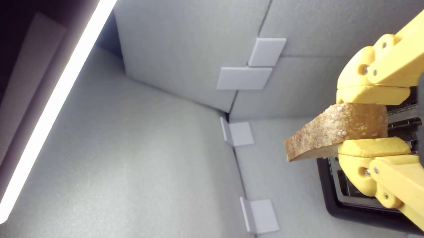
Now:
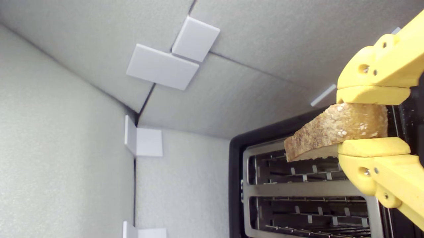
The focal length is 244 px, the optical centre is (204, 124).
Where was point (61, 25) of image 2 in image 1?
[171, 72]
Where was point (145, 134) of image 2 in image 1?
[237, 128]
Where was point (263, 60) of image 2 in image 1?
[332, 48]
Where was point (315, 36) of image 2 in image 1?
[379, 16]
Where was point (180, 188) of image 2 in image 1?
[273, 167]
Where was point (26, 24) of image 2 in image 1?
[150, 78]
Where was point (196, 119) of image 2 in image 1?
[276, 107]
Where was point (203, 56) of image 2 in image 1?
[275, 61]
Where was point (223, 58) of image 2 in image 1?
[293, 56]
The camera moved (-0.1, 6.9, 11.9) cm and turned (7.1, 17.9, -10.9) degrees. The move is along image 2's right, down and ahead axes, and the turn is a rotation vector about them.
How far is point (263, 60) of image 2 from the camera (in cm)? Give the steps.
Match in image 1: (332, 48)
Lens distortion: small
Without the rotation = (332, 48) rotated by (-7.1, -17.9, 10.9) degrees = (252, 102)
Disparity in y = 102 − 60 = 42 px
Pixels from centre = 102 − 124 = -22 px
Depth = (focal length × move down − pixels from centre × move ahead) ÷ disparity = (244 × 6.9 − (-22) × 11.9) ÷ 42 = (1683.6 − (-261.8)) ÷ 42 = 1945.4 ÷ 42 = 46.3 cm
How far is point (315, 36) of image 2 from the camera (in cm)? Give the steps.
Match in image 1: (379, 16)
Lens distortion: small
Without the rotation = (379, 16) rotated by (-7.1, -17.9, 10.9) degrees = (289, 85)
Disparity in y = 85 − 36 = 49 px
Pixels from centre = 85 − 124 = -39 px
Depth = (focal length × move down − pixels from centre × move ahead) ÷ disparity = (244 × 6.9 − (-39) × 11.9) ÷ 49 = (1683.6 − (-464.1)) ÷ 49 = 2147.7 ÷ 49 = 43.8 cm
